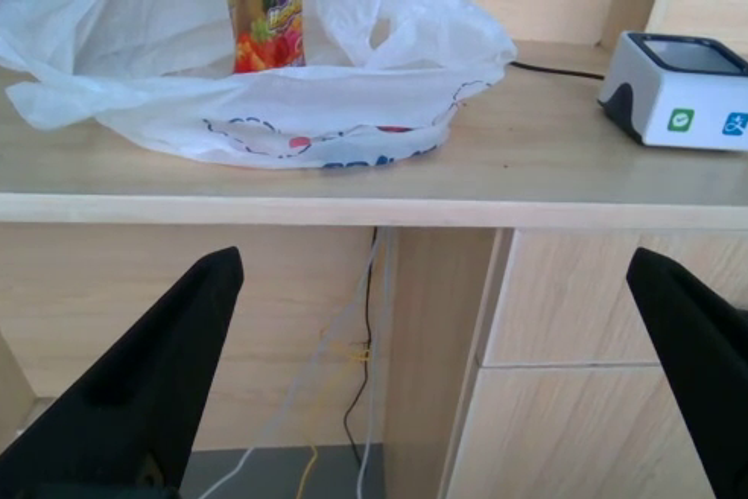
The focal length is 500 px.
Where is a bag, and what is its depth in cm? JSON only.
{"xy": [126, 60], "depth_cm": 35.5}
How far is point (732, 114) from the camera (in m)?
0.38
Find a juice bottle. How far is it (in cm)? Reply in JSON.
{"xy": [275, 43], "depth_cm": 37.5}
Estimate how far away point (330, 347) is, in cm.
98.9
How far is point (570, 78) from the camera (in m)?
0.49
